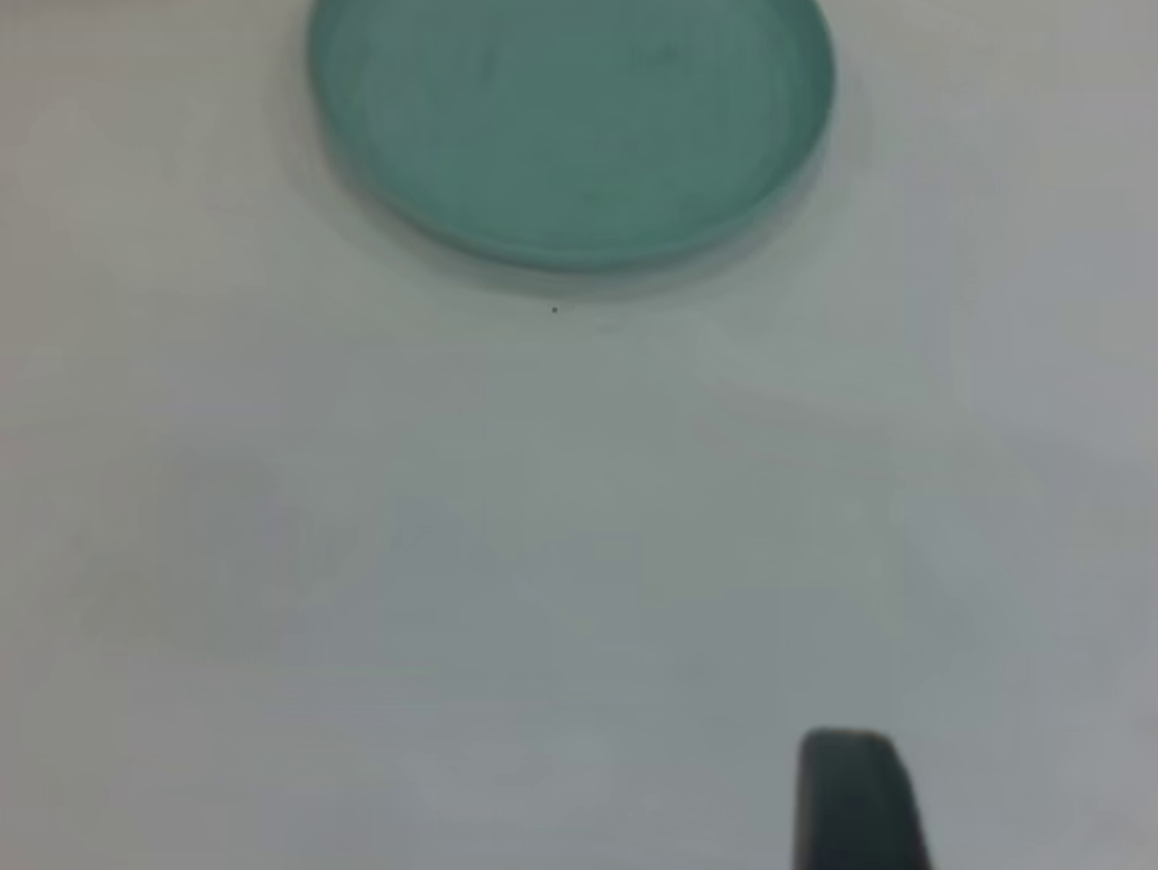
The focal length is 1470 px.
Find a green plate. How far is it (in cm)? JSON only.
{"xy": [570, 73], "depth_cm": 58.1}
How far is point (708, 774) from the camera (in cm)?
44.3
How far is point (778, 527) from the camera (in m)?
0.49
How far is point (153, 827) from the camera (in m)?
0.42
